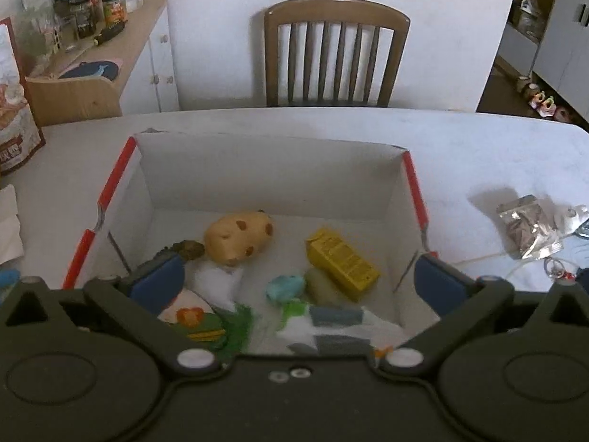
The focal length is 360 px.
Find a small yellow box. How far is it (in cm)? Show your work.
Pixel: (355, 275)
Edges: (329, 274), (352, 248)
Apparent span = sqrt((352 - 329)^2 + (274 - 248)^2) = 35 px
Physical span: about 3.3 cm
Distance = focal length * physical span / apparent span = 360 * 3.3 / 35 = 33.9 cm
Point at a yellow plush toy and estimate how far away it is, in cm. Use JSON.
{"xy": [233, 239], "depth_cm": 31.8}
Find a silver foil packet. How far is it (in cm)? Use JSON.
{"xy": [532, 230], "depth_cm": 36.9}
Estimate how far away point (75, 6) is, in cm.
65.9
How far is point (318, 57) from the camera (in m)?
1.113
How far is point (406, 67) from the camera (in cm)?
127.1
